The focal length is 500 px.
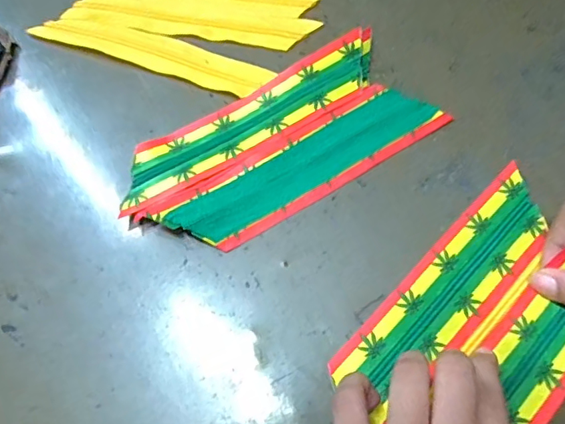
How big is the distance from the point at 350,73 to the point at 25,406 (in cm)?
27.4

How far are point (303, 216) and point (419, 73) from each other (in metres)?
0.14

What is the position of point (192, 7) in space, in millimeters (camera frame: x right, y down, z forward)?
(-67, -153, 373)

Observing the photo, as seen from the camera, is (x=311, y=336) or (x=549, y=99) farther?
(x=549, y=99)

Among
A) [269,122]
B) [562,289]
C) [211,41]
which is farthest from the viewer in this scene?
[211,41]

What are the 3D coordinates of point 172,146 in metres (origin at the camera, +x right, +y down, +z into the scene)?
(-0.071, -0.043, 0.326)

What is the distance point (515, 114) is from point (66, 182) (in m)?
0.30

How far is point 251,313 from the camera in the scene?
28.1cm

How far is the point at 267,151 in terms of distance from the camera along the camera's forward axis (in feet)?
1.04

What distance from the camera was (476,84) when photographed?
1.129 ft

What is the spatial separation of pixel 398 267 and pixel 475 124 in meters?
0.12

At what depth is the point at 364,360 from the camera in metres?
0.27

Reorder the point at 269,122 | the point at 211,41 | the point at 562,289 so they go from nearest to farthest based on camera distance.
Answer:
the point at 562,289 < the point at 269,122 < the point at 211,41

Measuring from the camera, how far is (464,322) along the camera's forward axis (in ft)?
0.91

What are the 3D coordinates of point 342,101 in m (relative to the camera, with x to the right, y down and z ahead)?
(0.039, -0.072, 0.326)

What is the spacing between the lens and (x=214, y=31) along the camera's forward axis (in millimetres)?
364

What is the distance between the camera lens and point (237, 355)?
272 mm

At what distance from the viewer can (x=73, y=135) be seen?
1.087ft

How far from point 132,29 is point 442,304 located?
283 millimetres

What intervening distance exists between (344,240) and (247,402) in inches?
4.16

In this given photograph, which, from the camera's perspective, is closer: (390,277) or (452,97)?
(390,277)

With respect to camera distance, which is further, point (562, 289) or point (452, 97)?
point (452, 97)

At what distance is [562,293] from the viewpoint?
268 millimetres
